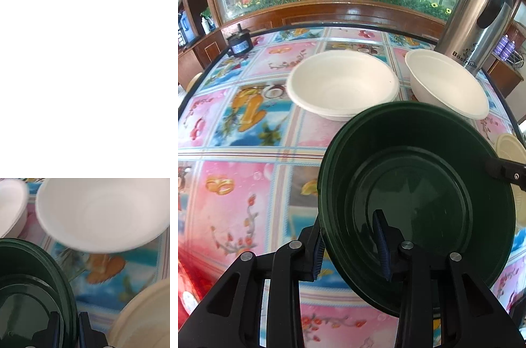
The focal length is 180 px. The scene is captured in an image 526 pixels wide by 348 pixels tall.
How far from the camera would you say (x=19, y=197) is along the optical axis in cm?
22.4

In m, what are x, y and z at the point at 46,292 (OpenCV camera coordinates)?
(-0.039, 0.030, 0.174)

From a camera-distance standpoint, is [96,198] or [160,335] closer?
[160,335]

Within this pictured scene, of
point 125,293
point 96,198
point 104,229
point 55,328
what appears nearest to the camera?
point 55,328

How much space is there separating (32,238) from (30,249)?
3.14 inches

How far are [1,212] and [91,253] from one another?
0.161 metres

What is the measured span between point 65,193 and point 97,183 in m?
0.048

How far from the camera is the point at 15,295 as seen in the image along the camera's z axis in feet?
0.594

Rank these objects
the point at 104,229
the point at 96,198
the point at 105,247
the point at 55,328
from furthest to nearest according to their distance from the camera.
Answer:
1. the point at 96,198
2. the point at 104,229
3. the point at 105,247
4. the point at 55,328

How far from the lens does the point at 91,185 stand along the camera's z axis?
0.217 metres

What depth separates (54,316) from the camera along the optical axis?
0.356 feet

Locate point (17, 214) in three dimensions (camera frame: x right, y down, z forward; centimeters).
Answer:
(-7.5, -5.5, 18.4)

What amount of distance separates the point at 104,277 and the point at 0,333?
5.19 inches

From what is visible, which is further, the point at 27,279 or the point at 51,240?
the point at 51,240

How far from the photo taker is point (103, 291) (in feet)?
0.584

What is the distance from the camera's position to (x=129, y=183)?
0.682ft

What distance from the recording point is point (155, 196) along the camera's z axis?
0.585ft

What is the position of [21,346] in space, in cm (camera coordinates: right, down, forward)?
(-6.5, 8.7, 16.0)

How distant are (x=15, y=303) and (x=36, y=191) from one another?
0.183 metres

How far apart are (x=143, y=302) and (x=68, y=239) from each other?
3.25 inches

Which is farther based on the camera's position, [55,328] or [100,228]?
[100,228]

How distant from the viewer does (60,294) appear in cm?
12.0

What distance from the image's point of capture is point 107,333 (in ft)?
0.526
